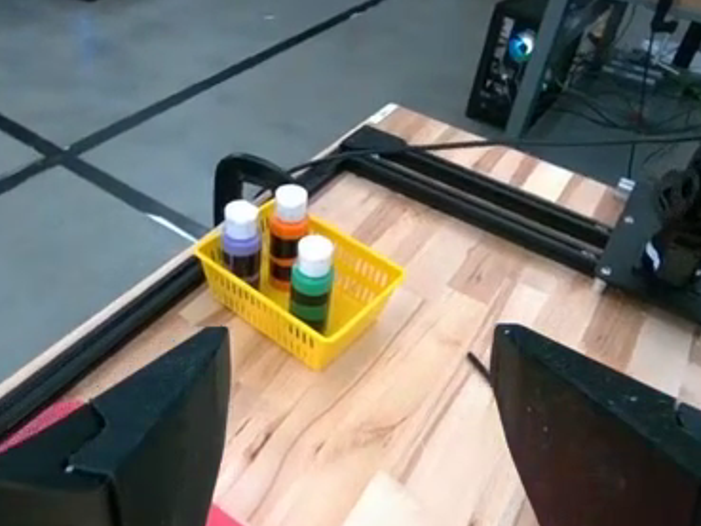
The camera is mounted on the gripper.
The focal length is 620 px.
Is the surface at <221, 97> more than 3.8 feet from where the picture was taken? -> yes
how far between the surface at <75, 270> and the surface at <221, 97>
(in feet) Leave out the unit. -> 3.8
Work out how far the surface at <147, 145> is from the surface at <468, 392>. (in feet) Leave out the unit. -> 6.7
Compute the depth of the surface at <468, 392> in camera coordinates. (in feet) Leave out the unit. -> 1.7
